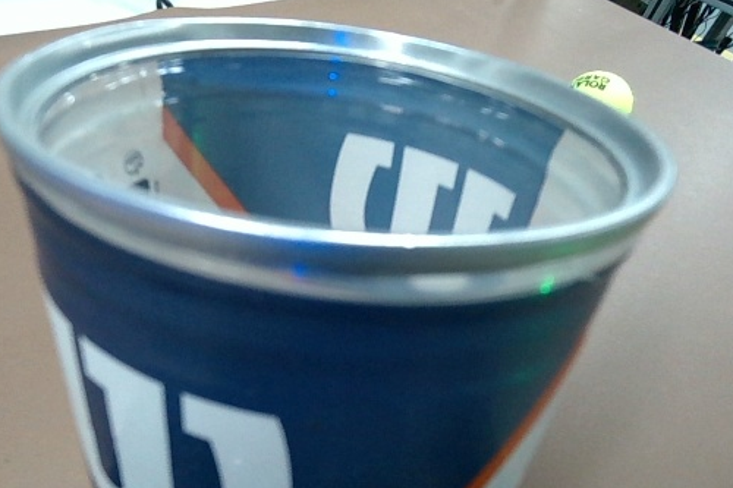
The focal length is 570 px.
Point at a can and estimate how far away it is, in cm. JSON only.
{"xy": [321, 339], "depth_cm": 6.6}
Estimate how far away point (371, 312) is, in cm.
6.5
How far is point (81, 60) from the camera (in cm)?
10.7
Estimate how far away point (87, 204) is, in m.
0.065
